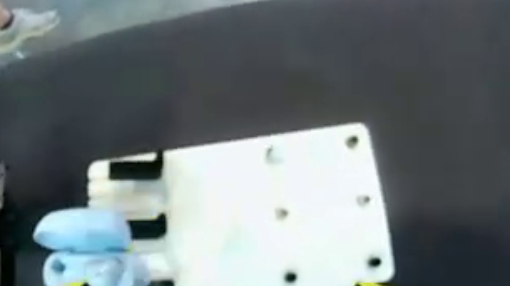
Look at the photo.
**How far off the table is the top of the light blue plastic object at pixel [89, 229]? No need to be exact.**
About 198 millimetres

